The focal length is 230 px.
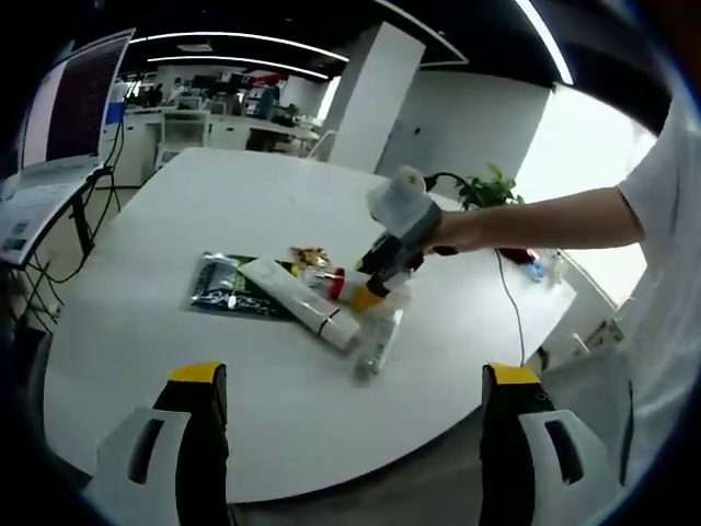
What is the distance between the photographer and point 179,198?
0.421m

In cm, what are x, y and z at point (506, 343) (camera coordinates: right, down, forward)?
(32.2, 17.2, 39.3)

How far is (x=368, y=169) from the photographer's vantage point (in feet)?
10.247

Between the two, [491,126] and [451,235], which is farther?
[491,126]

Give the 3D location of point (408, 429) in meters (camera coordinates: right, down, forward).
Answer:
(0.060, 0.188, 0.207)

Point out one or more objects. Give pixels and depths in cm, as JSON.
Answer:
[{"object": "white tube", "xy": [298, 298], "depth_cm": 29.1}, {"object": "round white table", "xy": [164, 329], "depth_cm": 19.5}, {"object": "dark green sachet", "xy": [227, 287], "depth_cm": 28.4}]

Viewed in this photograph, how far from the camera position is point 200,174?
56.6cm

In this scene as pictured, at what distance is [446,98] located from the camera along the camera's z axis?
101.14 inches

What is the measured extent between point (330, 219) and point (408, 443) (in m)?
0.506

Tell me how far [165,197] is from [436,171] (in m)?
3.137

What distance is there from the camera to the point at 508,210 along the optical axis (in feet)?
0.778

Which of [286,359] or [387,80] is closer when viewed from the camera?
[286,359]

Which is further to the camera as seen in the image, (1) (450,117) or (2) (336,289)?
(1) (450,117)

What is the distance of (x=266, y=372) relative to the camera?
21.7cm

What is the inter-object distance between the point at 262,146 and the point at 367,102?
5.536ft

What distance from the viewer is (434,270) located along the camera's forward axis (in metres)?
0.545

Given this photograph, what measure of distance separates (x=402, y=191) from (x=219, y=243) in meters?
0.313

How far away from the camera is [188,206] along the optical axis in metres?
0.409
